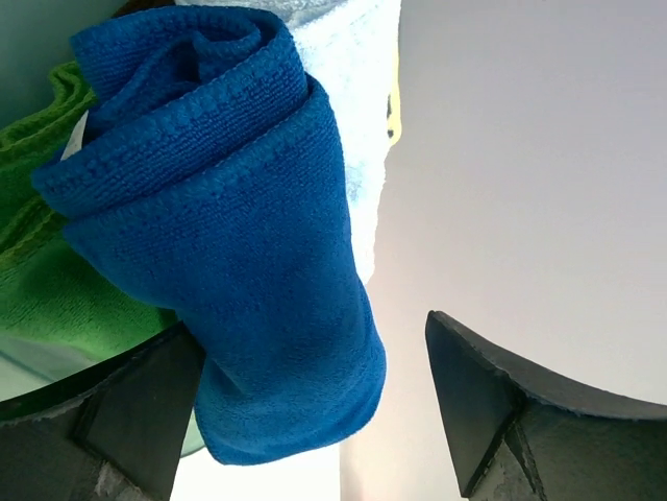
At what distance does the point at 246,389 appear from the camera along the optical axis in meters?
0.130

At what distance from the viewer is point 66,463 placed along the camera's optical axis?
70 millimetres

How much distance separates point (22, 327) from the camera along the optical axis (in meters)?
0.137

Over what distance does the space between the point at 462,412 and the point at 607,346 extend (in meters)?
0.388

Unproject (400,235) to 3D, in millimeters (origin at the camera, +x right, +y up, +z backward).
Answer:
(69, 21, -464)

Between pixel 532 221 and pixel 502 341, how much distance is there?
5.89 inches

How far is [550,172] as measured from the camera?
1.214ft

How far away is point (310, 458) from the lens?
0.556 meters

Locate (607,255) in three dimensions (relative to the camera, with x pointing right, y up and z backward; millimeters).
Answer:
(251, -1, -378)

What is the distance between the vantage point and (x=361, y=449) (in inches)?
26.11

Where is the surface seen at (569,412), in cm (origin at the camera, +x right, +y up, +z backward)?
(3.7, -2.5, -6.4)

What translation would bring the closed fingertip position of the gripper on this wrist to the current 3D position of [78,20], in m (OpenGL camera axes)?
(-0.101, 0.122, -0.020)

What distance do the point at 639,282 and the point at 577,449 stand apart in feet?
1.307

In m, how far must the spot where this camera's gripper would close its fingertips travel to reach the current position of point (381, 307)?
0.379

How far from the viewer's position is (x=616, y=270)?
0.379 metres

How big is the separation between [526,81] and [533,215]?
123 millimetres

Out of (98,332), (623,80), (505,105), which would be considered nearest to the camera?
(98,332)

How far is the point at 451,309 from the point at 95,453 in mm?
438

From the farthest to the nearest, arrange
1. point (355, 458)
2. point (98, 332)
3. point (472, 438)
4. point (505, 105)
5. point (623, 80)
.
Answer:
point (355, 458)
point (505, 105)
point (623, 80)
point (98, 332)
point (472, 438)

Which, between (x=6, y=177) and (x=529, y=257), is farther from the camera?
(x=529, y=257)

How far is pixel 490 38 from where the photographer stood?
1.137ft

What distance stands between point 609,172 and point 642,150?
0.028m

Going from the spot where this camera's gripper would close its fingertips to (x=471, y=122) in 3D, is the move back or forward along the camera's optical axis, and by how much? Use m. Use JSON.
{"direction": "forward", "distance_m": 0.234}

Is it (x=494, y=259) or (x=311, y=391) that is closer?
(x=311, y=391)

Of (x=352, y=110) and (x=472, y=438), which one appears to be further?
(x=352, y=110)

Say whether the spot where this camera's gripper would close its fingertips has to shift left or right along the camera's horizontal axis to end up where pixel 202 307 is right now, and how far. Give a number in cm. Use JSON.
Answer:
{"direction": "left", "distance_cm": 2.8}

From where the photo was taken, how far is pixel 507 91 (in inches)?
14.10
